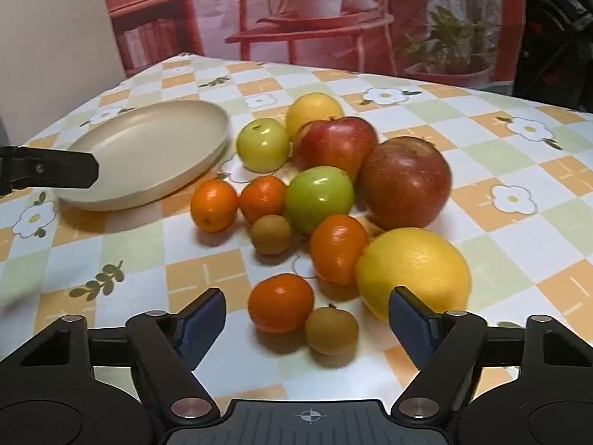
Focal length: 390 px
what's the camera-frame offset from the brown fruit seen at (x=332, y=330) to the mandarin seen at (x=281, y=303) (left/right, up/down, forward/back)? 0.026 metres to the left, 0.012 metres up and 0.009 metres forward
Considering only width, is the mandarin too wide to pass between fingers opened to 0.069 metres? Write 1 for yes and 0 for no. 0
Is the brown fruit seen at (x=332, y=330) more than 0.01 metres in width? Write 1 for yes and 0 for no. 1
